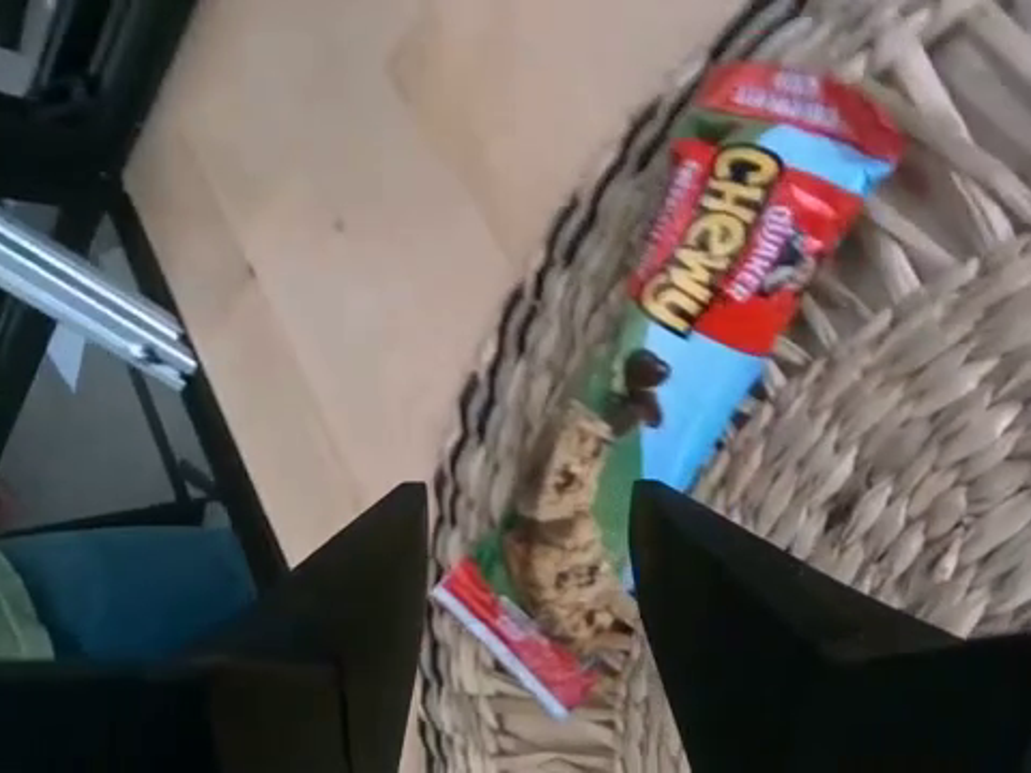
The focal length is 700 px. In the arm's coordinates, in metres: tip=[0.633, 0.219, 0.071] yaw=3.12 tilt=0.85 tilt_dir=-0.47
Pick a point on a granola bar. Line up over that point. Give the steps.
Granola bar: at (677, 368)
Where the gripper would land: (703, 469)
Gap right in the picture ≈ 0.004 m
Gap up in the picture ≈ 0.022 m
Picture right, in the arm's axes = (cos(yaw), sin(yaw)) = (cos(3.12), sin(3.12)) = (-1.000, 0.022)
Picture up, in the arm's axes = (-sin(yaw), cos(yaw)) = (-0.022, -1.000)
Move = gap right × picture right + gap up × picture up = 0.004 × (-1.000, 0.022) + 0.022 × (-0.022, -1.000) = (-0.004, -0.022) m
Target = tip + move = (0.633, 0.219) + (-0.004, -0.022) = (0.629, 0.197) m
Length of the move = √((-0.004)² + (-0.022)²) = 0.022 m
Lined up to begin with (within 0.02 m)? 0.022 ≥ 0.02, so no
